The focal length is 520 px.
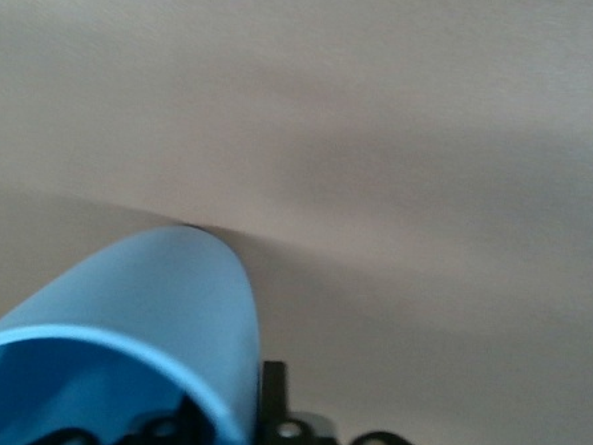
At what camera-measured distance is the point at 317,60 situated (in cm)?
18.4

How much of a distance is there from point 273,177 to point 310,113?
28mm

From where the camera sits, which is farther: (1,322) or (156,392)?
(156,392)

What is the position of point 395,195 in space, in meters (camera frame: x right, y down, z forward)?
(0.038, -0.010, 0.199)

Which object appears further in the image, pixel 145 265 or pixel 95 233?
pixel 95 233

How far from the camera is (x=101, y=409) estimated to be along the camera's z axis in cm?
16.9

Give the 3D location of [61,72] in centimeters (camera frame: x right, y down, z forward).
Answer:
(-8.7, -5.6, 18.6)

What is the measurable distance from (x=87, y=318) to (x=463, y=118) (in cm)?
14.7

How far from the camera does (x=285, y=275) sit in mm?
210

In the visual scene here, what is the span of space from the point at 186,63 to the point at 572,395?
0.209 meters

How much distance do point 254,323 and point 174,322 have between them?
79 mm

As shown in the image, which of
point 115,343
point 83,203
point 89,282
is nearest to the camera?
point 115,343

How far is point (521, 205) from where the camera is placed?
200mm

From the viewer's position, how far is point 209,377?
10.6 centimetres

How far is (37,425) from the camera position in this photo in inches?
5.77

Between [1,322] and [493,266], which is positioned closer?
[1,322]

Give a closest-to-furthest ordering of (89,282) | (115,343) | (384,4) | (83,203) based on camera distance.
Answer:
(115,343) → (89,282) → (384,4) → (83,203)

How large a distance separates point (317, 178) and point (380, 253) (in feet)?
0.130

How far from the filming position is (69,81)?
7.36 inches

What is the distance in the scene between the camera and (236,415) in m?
0.108

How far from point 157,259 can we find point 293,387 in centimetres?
10.6

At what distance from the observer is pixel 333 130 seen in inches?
7.54

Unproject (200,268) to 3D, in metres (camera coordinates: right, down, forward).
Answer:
(-0.029, 0.014, 0.154)
